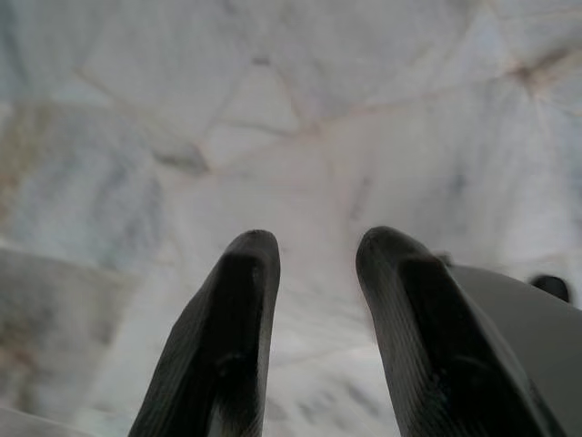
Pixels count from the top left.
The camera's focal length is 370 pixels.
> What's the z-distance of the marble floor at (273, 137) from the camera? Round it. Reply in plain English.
The marble floor at (273, 137) is at a depth of 71 centimeters.
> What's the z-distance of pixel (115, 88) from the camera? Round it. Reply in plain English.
Pixel (115, 88) is at a depth of 82 centimeters.
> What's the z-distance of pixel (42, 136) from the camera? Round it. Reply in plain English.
Pixel (42, 136) is at a depth of 84 centimeters.
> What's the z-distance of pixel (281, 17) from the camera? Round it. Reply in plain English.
Pixel (281, 17) is at a depth of 73 centimeters.
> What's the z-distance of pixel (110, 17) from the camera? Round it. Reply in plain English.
Pixel (110, 17) is at a depth of 83 centimeters.
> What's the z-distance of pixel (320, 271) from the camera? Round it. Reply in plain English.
Pixel (320, 271) is at a depth of 68 centimeters.
